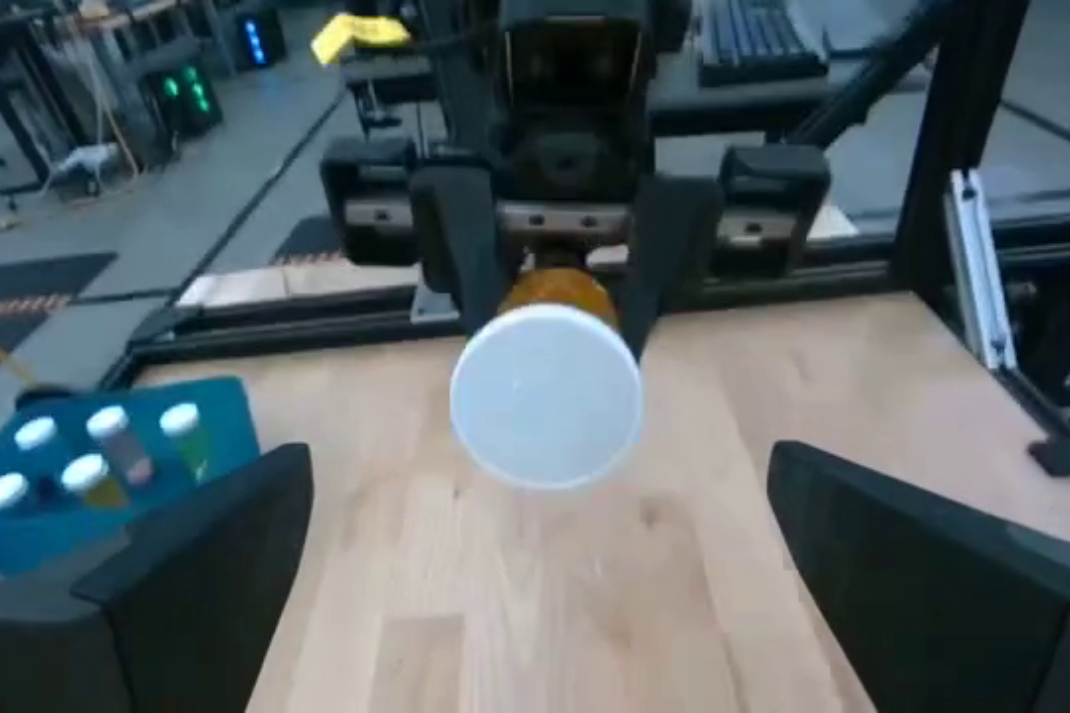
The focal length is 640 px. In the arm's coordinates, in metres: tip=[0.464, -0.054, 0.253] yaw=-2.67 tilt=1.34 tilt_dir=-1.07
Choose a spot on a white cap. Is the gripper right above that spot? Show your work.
White cap: pixel (545, 397)
Going straight down, the gripper lands: below the image
Gap right in the image ≈ 0.002 m
Gap up in the image ≈ 0.037 m
Image right, in the arm's axes = (cos(yaw), sin(yaw)) = (cos(-2.67), sin(-2.67)) = (-0.891, -0.454)
Image up, in the arm's axes = (-sin(yaw), cos(yaw)) = (0.454, -0.891)
Move = gap right · image right + gap up · image up = 0.002 · (-0.891, -0.454) + 0.037 · (0.454, -0.891) = (0.015, -0.034) m
Target = tip + move = (0.464, -0.054) + (0.015, -0.034) = (0.479, -0.088) m
Length of the move = √(0.015² + (-0.034)²) = 0.037 m
Lined up (within 0.02 m)? 0.037 ≥ 0.02, so no
